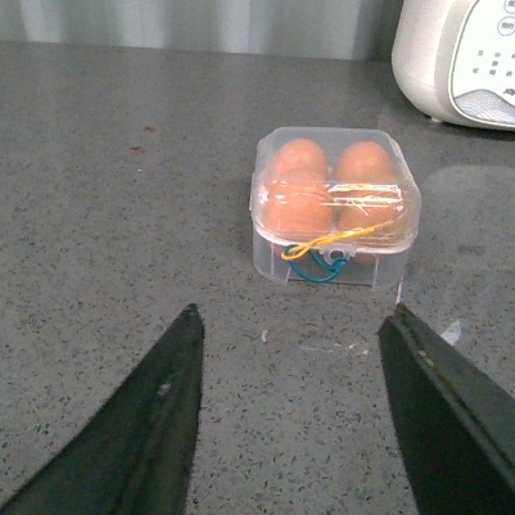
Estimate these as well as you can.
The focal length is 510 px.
Is the box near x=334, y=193 less than 13 centimeters from where the fingers end? Answer yes or no.
no
